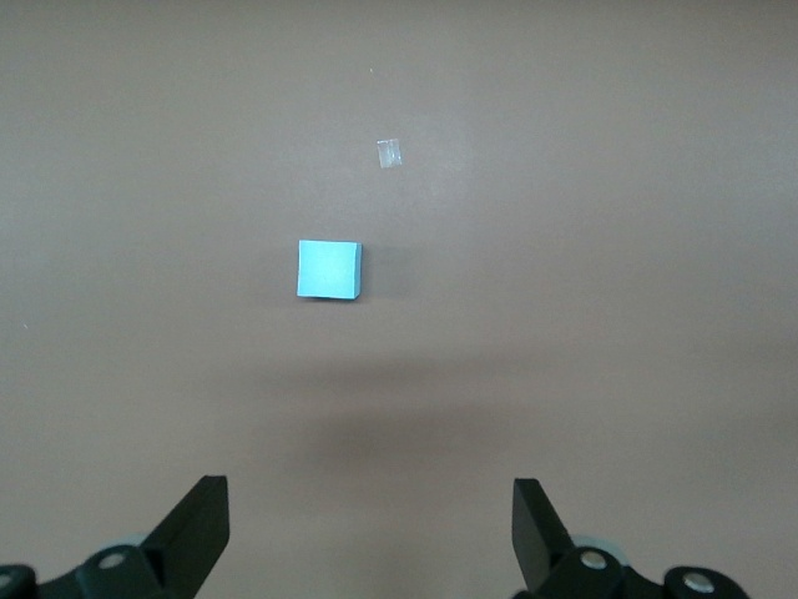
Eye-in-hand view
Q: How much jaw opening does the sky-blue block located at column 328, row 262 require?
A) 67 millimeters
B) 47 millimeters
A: A)
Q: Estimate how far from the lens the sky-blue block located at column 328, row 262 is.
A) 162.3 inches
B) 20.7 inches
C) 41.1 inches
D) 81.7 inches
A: B)
